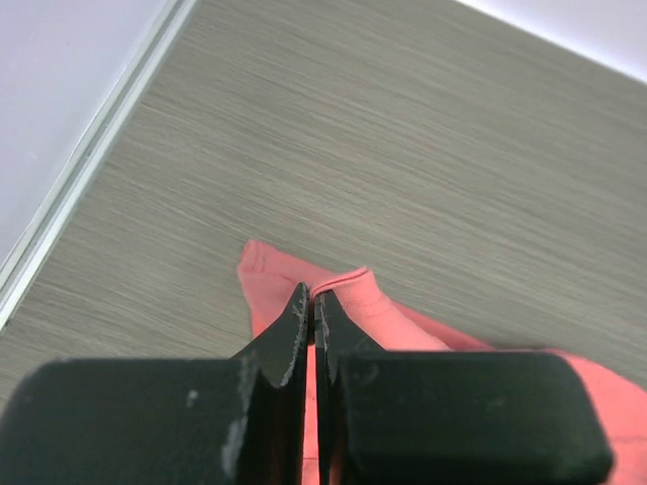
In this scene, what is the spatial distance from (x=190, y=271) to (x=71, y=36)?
270 millimetres

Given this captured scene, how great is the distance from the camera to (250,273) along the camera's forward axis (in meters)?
0.431

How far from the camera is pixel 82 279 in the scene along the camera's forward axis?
0.408 metres

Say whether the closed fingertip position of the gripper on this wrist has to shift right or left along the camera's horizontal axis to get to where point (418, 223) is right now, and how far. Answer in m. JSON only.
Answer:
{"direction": "right", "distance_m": 0.114}

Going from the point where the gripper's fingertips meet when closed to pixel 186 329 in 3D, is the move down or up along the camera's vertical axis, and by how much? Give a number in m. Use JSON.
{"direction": "down", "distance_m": 0.070}

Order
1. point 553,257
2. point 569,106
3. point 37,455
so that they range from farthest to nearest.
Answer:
1. point 569,106
2. point 553,257
3. point 37,455

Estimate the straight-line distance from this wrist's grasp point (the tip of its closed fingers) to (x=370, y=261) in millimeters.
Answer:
309

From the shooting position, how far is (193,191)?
1.461ft

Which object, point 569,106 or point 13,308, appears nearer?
point 13,308

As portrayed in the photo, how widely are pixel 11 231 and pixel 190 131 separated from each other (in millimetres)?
217

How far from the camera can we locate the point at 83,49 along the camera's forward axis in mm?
424

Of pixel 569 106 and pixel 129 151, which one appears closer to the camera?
pixel 129 151

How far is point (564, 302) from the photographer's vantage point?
474 mm

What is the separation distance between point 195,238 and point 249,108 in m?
0.172

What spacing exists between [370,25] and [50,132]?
16.27 inches

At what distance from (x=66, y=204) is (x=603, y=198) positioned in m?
0.654

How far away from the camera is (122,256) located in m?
0.419

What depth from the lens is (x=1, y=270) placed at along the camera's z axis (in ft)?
1.347

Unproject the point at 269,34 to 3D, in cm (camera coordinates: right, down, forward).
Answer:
(-7.1, -27.1, 50.8)

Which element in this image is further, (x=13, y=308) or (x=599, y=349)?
(x=599, y=349)

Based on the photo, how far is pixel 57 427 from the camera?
30mm

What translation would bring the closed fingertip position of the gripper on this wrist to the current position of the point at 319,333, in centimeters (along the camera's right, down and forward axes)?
(0.2, 0.3, -5.3)

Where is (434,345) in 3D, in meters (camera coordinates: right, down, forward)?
(0.113, 0.104, 0.409)

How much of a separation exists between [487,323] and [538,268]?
0.324ft

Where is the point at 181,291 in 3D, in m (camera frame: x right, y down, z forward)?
(-0.151, 0.049, 0.418)

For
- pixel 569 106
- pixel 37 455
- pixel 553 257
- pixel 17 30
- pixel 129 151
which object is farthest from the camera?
pixel 569 106

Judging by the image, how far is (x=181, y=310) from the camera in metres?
0.413
